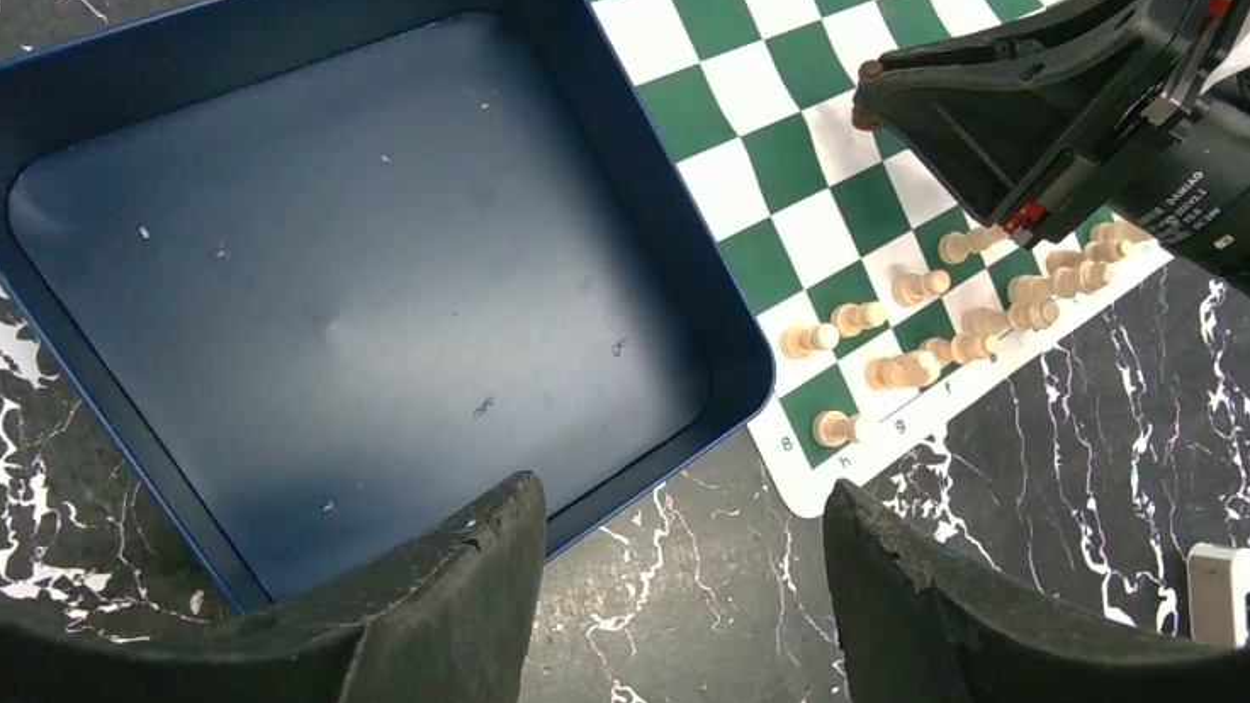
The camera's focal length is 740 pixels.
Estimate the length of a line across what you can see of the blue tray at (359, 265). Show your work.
Actual size: about 19.2 cm
Edges: (92, 406), (645, 114)
Size in the image = sqrt((645 - 92)^2 + (406 - 114)^2) = 625 px
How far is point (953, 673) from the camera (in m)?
0.077
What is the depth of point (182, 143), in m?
0.238
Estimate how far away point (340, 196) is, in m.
0.258
